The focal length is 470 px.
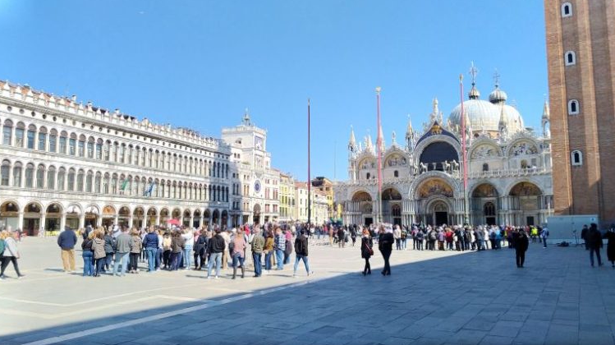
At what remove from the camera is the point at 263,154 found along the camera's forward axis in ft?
260

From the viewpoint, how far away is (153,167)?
5511 cm

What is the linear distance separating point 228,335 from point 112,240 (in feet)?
32.5

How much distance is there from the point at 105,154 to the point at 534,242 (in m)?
41.6

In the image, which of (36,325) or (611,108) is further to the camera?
(611,108)

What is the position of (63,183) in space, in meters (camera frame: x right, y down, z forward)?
(-23.08, 1.05, 44.32)

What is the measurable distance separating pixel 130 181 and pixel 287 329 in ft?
161

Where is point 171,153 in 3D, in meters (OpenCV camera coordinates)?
(-16.94, -2.40, 58.23)

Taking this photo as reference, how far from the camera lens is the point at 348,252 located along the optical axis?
88.6ft

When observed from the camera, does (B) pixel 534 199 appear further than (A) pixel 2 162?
Yes

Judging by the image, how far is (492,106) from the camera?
7167 centimetres

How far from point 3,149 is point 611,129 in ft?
158

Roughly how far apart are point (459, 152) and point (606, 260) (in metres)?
42.6

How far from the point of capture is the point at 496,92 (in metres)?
76.4

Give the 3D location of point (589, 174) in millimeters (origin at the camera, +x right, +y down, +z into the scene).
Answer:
(21324, 154, 35556)

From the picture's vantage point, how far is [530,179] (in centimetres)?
5341

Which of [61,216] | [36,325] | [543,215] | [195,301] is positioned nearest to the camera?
[36,325]

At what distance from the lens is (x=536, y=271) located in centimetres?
1589

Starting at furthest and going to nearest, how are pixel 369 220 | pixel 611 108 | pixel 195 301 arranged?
pixel 369 220 → pixel 611 108 → pixel 195 301

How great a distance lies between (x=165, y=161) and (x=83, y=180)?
12.1 metres

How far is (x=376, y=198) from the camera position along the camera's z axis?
2622 inches

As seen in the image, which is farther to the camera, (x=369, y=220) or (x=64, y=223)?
(x=369, y=220)

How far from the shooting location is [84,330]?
7.26 meters
